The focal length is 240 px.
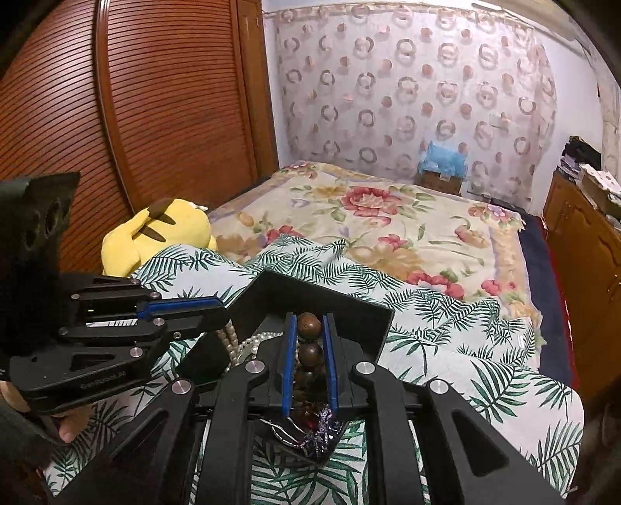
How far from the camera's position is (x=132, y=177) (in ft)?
2.13

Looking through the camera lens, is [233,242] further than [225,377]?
Yes

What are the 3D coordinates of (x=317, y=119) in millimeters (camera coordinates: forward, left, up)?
(1794, -71, 1224)

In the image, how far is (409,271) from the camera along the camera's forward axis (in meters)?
0.66

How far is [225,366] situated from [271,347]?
0.14 metres

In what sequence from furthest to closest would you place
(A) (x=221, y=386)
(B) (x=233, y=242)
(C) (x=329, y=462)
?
(B) (x=233, y=242) > (C) (x=329, y=462) > (A) (x=221, y=386)

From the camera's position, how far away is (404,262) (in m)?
0.69

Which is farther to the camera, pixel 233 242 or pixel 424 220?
pixel 424 220

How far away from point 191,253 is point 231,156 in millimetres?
898

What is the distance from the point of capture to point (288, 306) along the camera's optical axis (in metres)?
0.23

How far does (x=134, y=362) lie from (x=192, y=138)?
3.385 feet

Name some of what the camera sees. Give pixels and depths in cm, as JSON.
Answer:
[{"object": "yellow plush toy", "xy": [155, 234], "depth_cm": 57.5}]

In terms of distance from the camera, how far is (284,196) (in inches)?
41.27

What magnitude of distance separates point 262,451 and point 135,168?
0.92 m

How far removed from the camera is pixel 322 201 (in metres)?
1.04

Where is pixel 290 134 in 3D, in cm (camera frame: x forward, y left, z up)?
(201.7, 18.1, 119.1)

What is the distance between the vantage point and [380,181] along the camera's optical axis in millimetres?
1168

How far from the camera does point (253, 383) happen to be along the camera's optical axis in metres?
0.07
